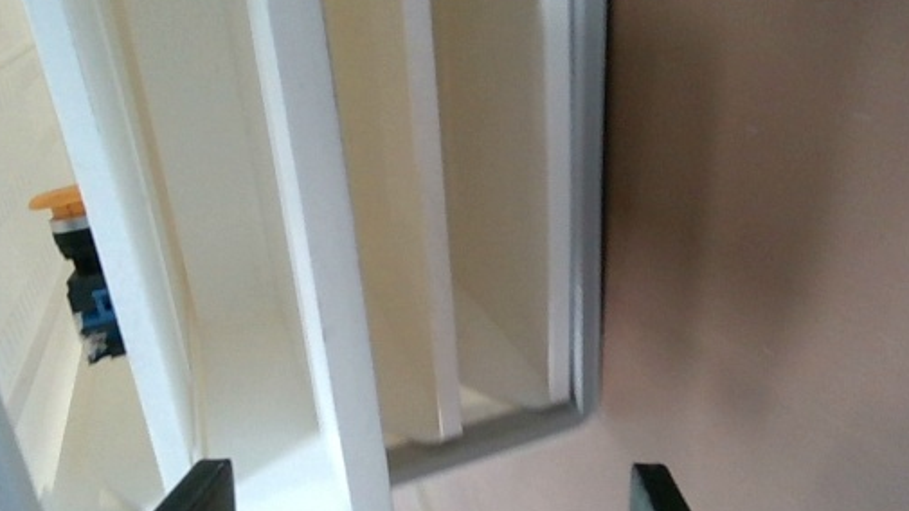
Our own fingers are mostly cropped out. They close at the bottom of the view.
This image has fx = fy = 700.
To aim at the held button at <80, 270>, where should the TCP go, across and up or down in inches? Number only. Count left and down as positive. -> 6.4, -1.4
